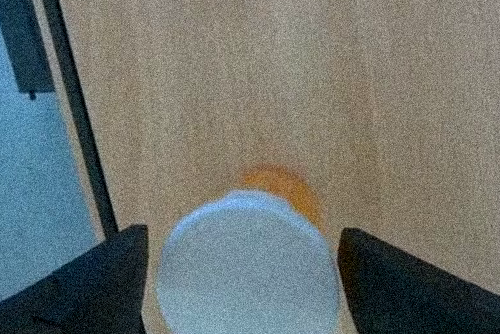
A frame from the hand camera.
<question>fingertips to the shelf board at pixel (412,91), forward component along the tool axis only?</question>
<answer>4.9 cm.</answer>
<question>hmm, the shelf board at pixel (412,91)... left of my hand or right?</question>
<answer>Right.</answer>
